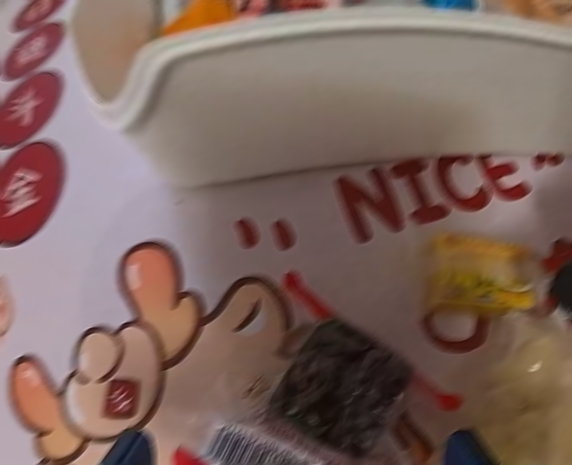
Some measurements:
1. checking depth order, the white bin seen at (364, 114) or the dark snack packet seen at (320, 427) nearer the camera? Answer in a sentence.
The nearer to the camera, of the white bin seen at (364, 114) and the dark snack packet seen at (320, 427), is the dark snack packet.
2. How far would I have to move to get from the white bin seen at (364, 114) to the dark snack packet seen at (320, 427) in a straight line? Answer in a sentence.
The estimated distance from the dark snack packet seen at (320, 427) to the white bin seen at (364, 114) is 109 millimeters.
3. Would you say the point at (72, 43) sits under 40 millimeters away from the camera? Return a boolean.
false
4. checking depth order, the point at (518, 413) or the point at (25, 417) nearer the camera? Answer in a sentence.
The point at (518, 413) and the point at (25, 417) differ in depth, and the closer of them is the point at (518, 413).
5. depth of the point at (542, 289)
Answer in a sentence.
The depth of the point at (542, 289) is 153 millimeters.
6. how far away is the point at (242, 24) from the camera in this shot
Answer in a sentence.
The camera is separated from the point at (242, 24) by 99 millimeters.
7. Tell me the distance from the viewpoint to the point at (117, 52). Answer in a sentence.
The point at (117, 52) appears at a camera distance of 144 millimeters.
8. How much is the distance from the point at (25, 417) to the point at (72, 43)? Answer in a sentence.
The distance separating the point at (25, 417) and the point at (72, 43) is roughly 150 millimeters.
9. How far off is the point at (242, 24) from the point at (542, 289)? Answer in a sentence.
The distance from the point at (542, 289) to the point at (242, 24) is 150 millimeters.
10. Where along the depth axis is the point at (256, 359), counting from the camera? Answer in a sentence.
The point at (256, 359) sits 149 millimeters from the camera.
